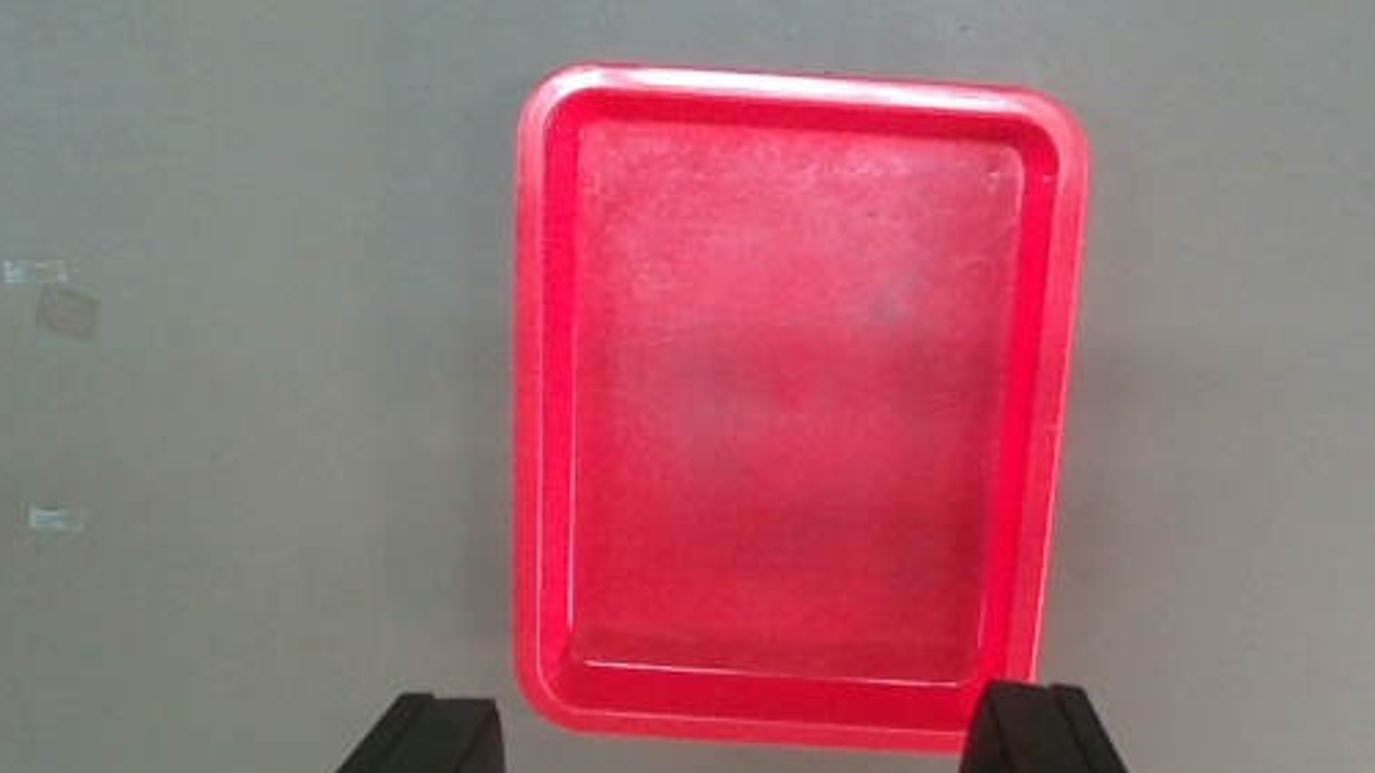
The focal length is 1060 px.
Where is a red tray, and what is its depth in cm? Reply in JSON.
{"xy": [798, 286], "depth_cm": 52.6}
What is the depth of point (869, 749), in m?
0.575
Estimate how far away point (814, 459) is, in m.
0.542
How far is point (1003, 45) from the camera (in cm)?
50.5
